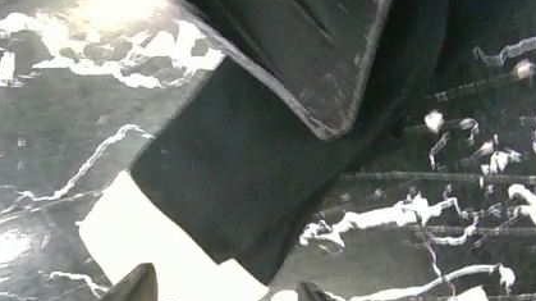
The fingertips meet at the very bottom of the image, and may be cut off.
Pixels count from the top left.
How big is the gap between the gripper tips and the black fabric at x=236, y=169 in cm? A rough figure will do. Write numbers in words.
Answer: Six centimetres
